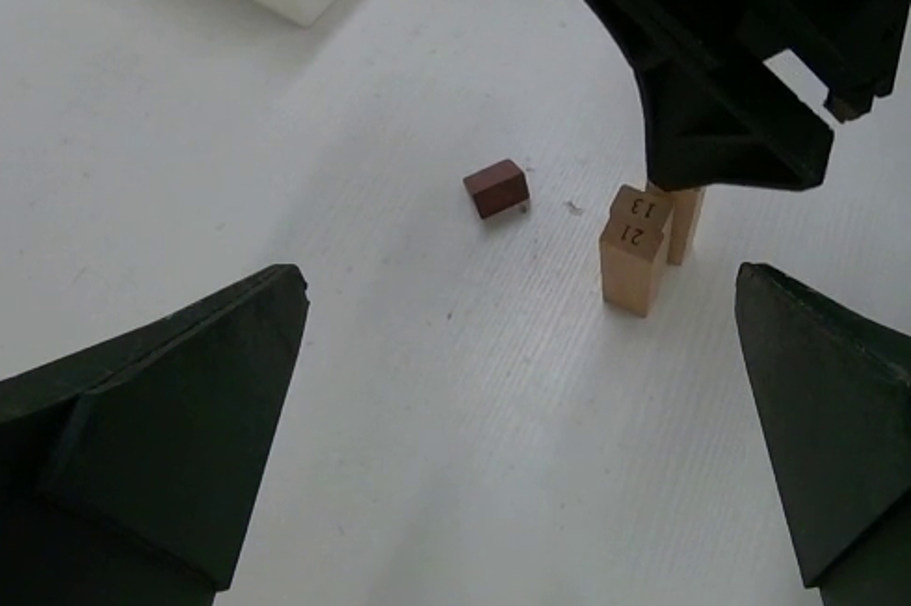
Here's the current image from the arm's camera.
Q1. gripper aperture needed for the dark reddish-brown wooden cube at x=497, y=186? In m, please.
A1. I'd put it at 0.030 m.

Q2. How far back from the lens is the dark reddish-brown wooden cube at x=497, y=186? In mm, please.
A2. 384 mm, roughly.

